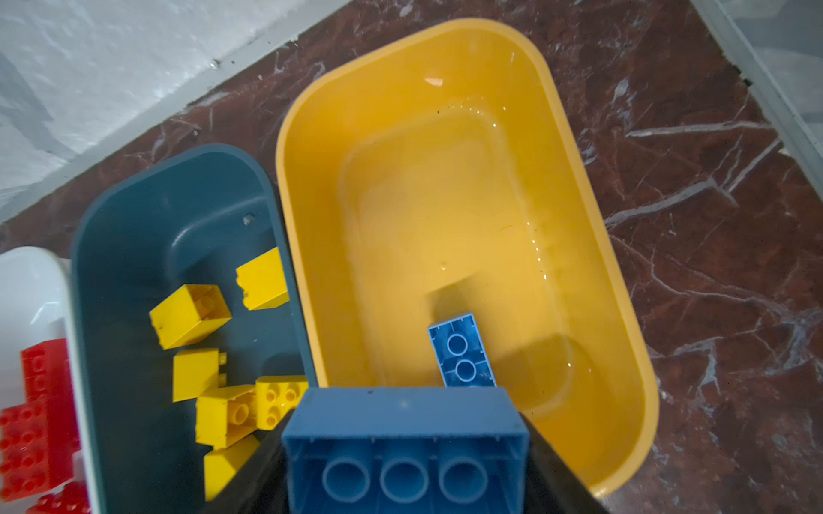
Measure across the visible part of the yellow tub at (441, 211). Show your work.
Physical size ≈ 16.3 cm
Edges: (308, 333), (605, 230)
Size in pixels = √((605 − 308)² + (333 − 230)²) = 314 px
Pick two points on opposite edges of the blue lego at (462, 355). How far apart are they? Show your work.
Physical size ≈ 3.1 cm
Edges: (438, 364), (484, 348)
Size in pixels = √((484 − 438)² + (364 − 348)²) = 49 px
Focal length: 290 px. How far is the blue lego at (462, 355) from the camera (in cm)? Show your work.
Depth = focal length × physical size / size in pixels = 290 × 3.1 / 49 = 18.3 cm
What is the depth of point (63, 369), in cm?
25.4
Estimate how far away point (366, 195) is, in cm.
23.2
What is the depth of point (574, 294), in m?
0.175
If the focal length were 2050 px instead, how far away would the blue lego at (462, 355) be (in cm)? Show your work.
Depth = focal length × physical size / size in pixels = 2050 × 3.1 / 49 = 129.7 cm
